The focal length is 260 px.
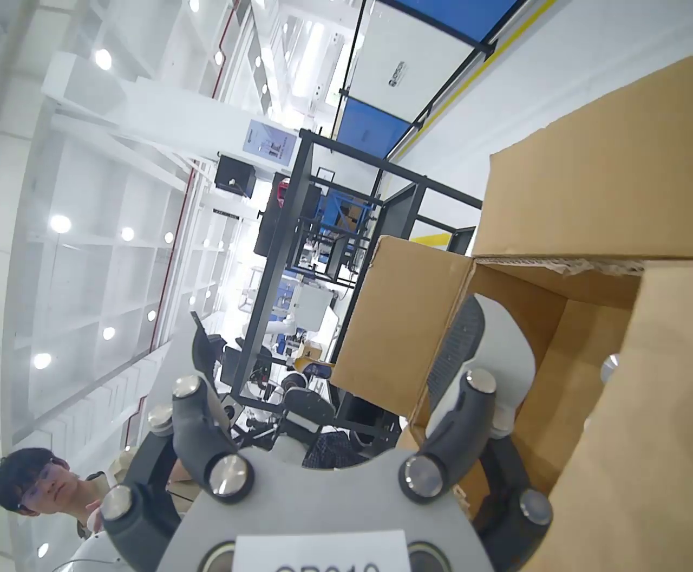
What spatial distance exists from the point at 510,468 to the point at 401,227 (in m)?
0.74

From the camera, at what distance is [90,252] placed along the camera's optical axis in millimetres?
3799

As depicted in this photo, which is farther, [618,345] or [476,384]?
[618,345]

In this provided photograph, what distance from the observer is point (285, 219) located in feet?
2.36

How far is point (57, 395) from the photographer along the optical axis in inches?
140.76

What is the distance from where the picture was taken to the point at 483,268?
1.043 ft

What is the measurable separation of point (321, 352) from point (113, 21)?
164.11 inches

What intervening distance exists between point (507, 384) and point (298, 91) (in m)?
5.99

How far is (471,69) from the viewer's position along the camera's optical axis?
2.26 meters

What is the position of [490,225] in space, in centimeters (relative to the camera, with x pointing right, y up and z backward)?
(17.1, 6.6, -28.3)

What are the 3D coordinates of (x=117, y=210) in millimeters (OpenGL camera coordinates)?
(-3535, 1197, -4091)

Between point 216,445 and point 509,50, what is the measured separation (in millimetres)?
2825

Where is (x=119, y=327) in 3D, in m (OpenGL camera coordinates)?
(-3.819, -0.758, -4.508)

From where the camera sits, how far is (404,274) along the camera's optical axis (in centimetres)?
33.6

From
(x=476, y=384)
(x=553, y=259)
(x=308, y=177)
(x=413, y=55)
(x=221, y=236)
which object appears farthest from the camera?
(x=221, y=236)

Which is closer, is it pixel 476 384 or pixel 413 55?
pixel 476 384

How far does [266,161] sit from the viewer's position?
3717 mm

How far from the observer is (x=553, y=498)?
0.15 meters

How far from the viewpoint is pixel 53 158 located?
3.00 meters

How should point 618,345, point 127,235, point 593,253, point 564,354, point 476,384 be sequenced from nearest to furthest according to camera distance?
point 476,384 → point 593,253 → point 618,345 → point 564,354 → point 127,235

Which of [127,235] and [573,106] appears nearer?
[573,106]

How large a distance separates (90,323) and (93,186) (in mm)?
2081

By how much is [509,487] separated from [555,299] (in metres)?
0.37
